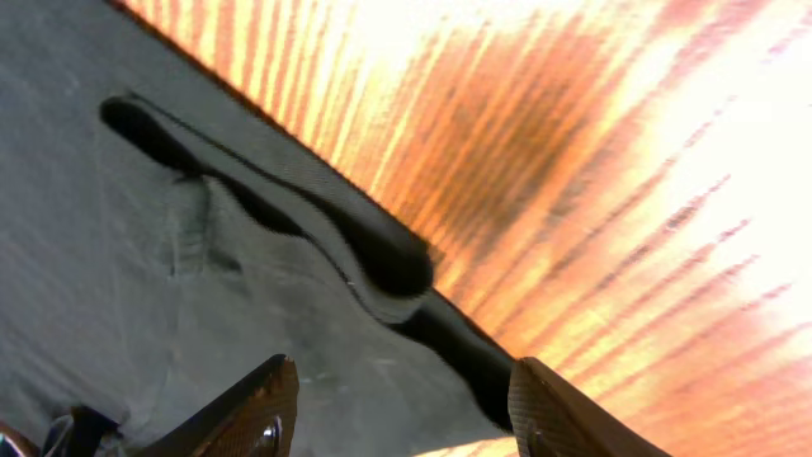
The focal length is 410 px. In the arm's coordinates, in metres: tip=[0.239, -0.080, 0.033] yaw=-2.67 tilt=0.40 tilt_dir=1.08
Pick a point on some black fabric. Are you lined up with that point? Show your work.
Black fabric: at (209, 262)
Where the gripper would land: (448, 260)
Error right in the picture ~ -0.090 m
Error up in the picture ~ -0.020 m
Picture right, in the arm's axes = (cos(yaw), sin(yaw)) = (cos(-2.67), sin(-2.67)) = (-0.891, -0.454)
Picture up, in the arm's axes = (-sin(yaw), cos(yaw)) = (0.454, -0.891)
Move = error right * picture right + error up * picture up = -0.090 * (-0.891, -0.454) + (-0.020) * (0.454, -0.891) = (0.071, 0.059) m
Target = tip + move = (0.239, -0.080) + (0.071, 0.059) = (0.310, -0.021) m
Distance to move = sqrt(0.071**2 + 0.059**2) = 0.092 m
Lined up (within 0.02 m)? 0.092 >= 0.02, so no
